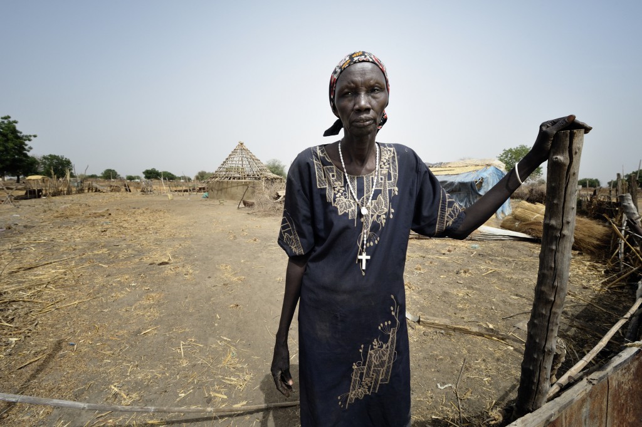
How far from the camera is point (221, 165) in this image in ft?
70.2

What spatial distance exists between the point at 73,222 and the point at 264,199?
7.27 m

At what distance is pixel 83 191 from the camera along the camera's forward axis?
24.4 meters

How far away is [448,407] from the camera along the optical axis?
7.67 ft

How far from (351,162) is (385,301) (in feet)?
2.08

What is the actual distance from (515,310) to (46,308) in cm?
662

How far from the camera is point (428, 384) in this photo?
2.59 meters

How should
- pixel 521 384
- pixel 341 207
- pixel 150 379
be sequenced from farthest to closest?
1. pixel 150 379
2. pixel 521 384
3. pixel 341 207

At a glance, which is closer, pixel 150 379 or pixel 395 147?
pixel 395 147

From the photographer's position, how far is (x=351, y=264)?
1164 mm

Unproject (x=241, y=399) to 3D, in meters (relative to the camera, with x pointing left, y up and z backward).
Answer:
(0.72, -1.66, -2.48)

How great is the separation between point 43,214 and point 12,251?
7.55 m

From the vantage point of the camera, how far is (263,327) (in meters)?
3.62

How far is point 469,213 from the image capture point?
50.7 inches

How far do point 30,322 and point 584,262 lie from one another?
9.79 metres

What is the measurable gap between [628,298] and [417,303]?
3.42 metres

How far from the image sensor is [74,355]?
9.74 feet

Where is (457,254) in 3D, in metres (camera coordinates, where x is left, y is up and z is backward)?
(-3.38, -1.00, -6.83)

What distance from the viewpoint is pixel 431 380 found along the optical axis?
264 cm

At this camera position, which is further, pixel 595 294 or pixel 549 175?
pixel 595 294

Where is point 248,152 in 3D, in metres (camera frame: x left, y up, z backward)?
(5.78, 4.85, -22.12)

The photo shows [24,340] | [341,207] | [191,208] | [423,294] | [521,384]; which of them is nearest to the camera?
[341,207]

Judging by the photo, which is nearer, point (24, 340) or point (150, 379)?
point (150, 379)
